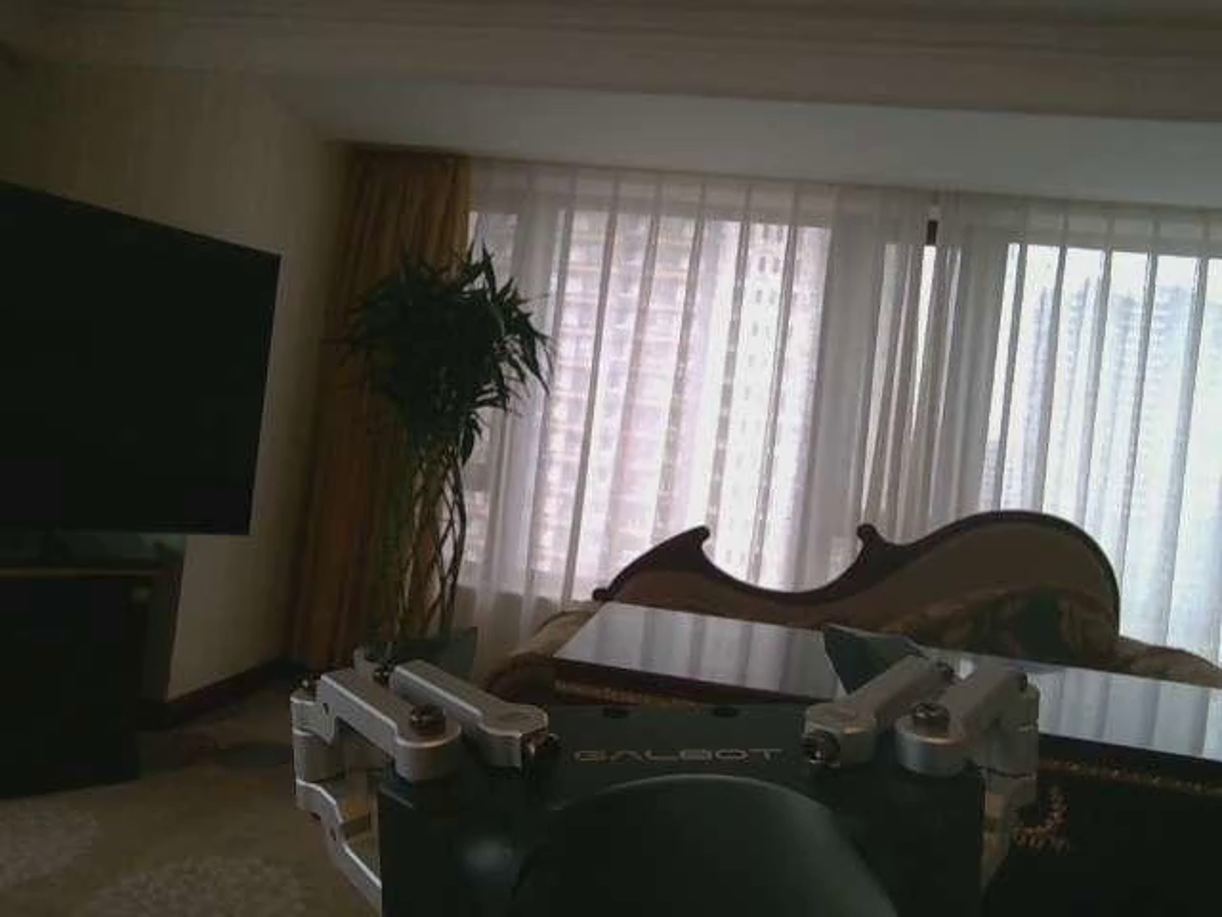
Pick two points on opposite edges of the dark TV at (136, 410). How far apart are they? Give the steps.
Actual size ≈ 89.4 cm
Opposite edges: (135, 529), (139, 220)
Size in the image = √((139 - 135)² + (529 - 220)²) = 309 px
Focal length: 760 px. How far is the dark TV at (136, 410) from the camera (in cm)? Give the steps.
Distance from the camera = focal length · actual size / size in the image = 760 · 89.4 / 309 = 219.9 cm
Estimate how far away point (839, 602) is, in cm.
244.4
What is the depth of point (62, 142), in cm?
251.7
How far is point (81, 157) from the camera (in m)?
2.51
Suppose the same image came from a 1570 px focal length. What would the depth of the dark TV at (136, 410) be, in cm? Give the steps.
Distance from the camera = focal length · actual size / size in the image = 1570 · 89.4 / 309 = 454.2 cm
